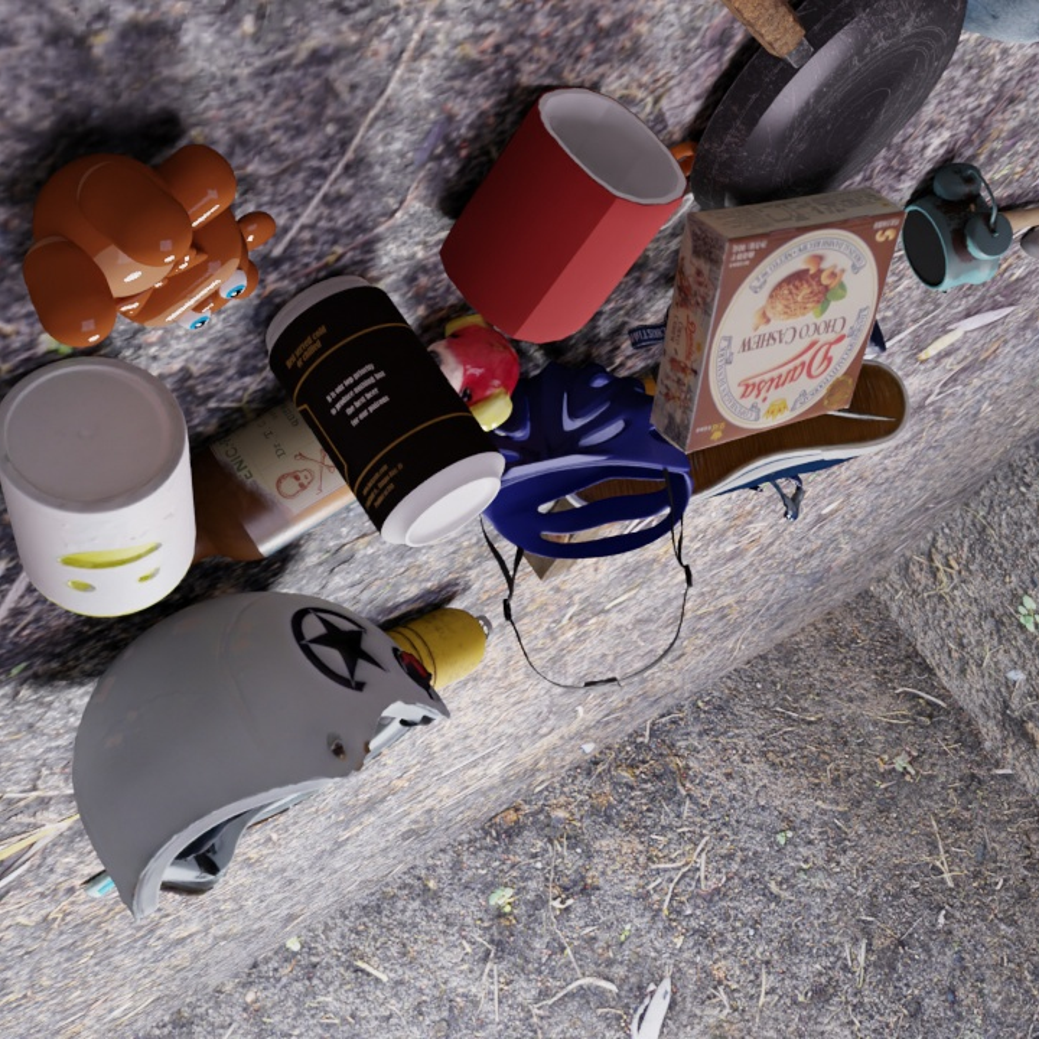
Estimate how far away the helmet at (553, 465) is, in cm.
90.5
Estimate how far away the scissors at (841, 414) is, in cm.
99.4
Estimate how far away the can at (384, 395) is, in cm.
66.4
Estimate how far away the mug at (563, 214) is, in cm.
67.2
